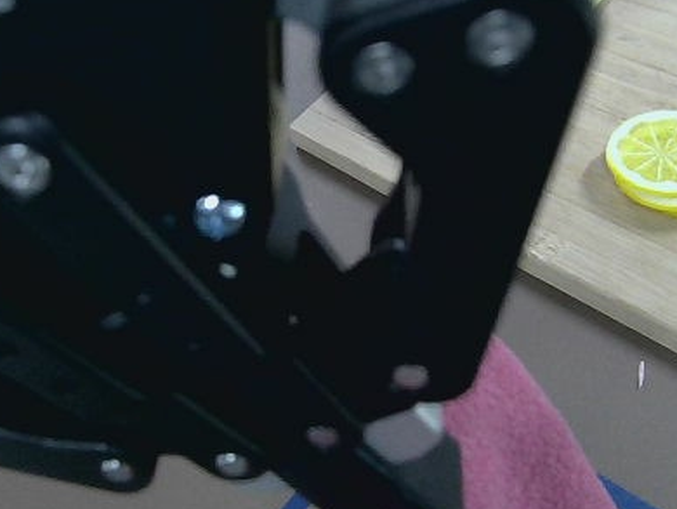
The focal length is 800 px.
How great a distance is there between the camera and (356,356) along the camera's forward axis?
107 millimetres

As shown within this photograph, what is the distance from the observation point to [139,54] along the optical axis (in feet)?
0.246

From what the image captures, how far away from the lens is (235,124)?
0.081 meters

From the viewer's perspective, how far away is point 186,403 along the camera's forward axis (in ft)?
0.357

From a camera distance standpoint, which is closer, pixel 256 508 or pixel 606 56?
pixel 256 508

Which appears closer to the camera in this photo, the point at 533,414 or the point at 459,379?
the point at 459,379

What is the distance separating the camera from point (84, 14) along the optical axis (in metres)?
0.072

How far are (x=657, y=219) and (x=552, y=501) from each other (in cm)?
29.7

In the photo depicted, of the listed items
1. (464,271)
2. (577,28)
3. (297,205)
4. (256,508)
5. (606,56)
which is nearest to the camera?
(577,28)

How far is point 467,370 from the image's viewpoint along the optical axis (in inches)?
4.17

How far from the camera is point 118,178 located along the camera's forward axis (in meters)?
0.084

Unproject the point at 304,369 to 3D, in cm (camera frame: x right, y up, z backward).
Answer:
(-0.4, -1.5, -10.5)

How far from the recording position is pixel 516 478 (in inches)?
6.38

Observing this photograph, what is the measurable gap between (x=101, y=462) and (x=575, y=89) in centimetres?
8.8

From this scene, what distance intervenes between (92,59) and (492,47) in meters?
0.037

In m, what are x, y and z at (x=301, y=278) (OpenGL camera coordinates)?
(-0.005, -0.003, -0.107)

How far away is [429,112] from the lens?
0.249 feet

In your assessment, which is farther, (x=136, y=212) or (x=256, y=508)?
(x=256, y=508)

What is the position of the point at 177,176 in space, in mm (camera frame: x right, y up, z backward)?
(-17, 8, -85)

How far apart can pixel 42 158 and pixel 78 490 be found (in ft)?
1.217

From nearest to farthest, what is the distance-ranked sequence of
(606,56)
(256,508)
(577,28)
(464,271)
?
(577,28)
(464,271)
(256,508)
(606,56)

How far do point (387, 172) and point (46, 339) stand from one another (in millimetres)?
394
